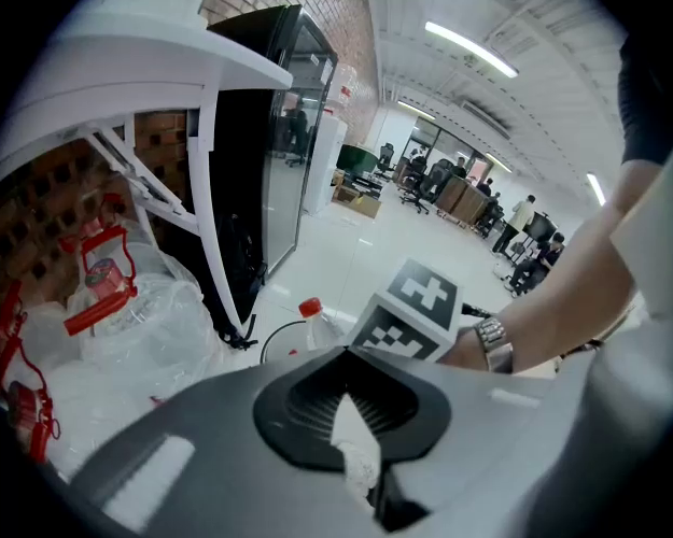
* **depth reading for the surface at (320,237) (m):** 1.24
* **camera-to-surface at (227,277) distance (m):** 0.49
* **viewer distance to the surface at (438,133) (m):** 3.62
* **the surface at (400,167) z-depth (m):** 4.19
* **camera depth of the surface at (366,208) (m):** 1.82
* **measured depth of the surface at (448,164) (m):** 2.21
